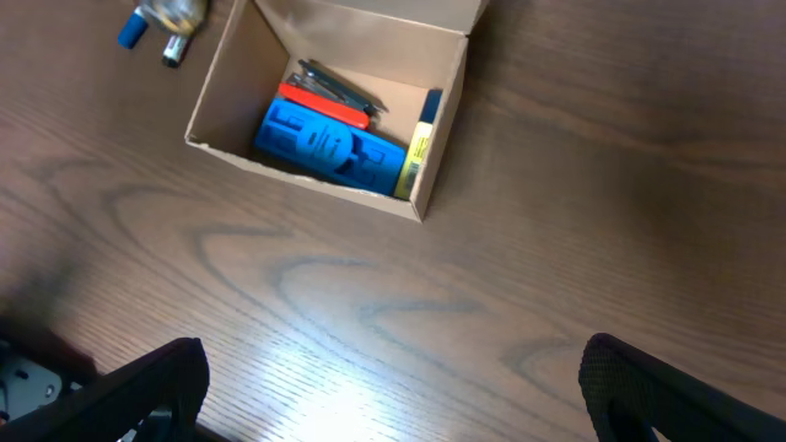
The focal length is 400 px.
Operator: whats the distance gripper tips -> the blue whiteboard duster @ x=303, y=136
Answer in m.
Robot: About 0.312 m.
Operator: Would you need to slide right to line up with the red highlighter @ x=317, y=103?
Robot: No.
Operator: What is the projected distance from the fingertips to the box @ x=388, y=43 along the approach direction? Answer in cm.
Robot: About 29.8 cm.
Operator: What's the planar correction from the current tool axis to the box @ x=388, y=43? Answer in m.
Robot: 0.003 m to the left, 0.067 m up.
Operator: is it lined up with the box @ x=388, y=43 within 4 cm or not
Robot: No.
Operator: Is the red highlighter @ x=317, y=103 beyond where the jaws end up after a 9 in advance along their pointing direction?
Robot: Yes.
